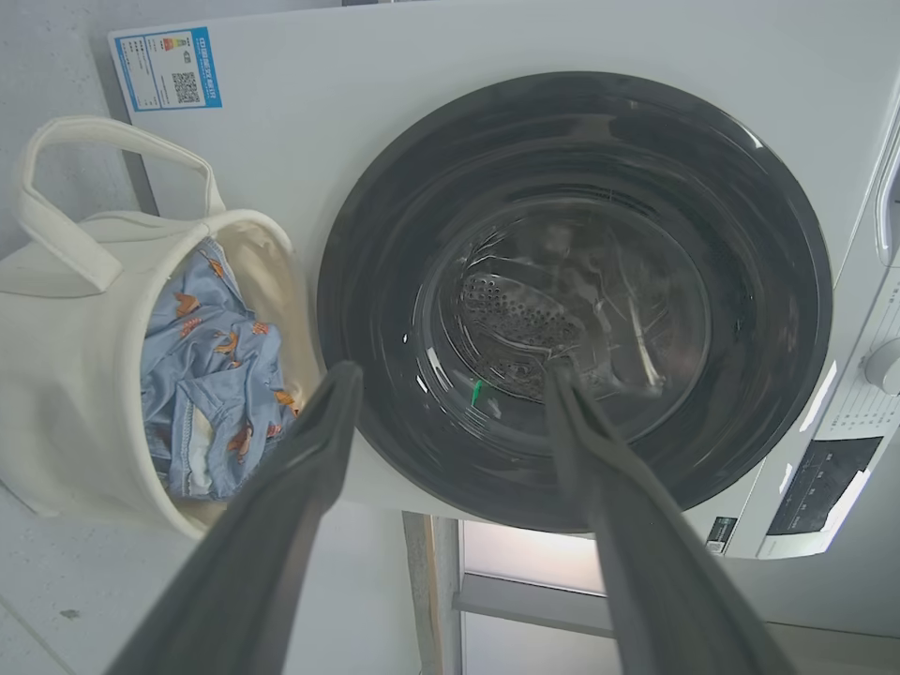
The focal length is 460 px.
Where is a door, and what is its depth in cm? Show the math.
Pixel: (393, 235)
Opposite edges: (324, 355), (823, 244)
Size in pixels = √((823 - 324)² + (355 - 244)²) = 511 px
Physical size ≈ 46.7 cm
Distance = focal length × physical size / size in pixels = 460 × 46.7 / 511 = 42.0 cm
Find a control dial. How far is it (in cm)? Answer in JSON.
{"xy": [898, 364], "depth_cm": 40.9}
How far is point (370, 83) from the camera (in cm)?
40.0
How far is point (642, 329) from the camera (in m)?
0.481
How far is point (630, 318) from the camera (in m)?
0.482
